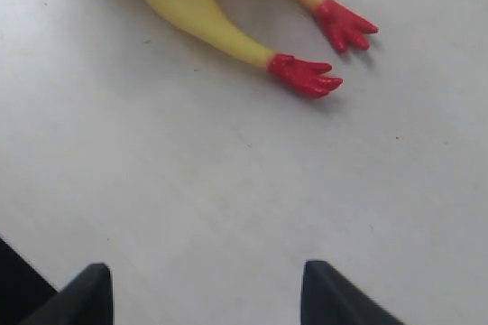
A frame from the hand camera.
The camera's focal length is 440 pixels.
For the fingers to line up with the small chicken located at (183, 0), the hand should shift 12 mm to the left.
Along the tool axis, the small chicken located at (183, 0) sits beyond the tool tip by 209 mm.
The end-effector-frame vertical offset from the gripper line to the small chicken located at (183, 0) comes out to 77 mm up.
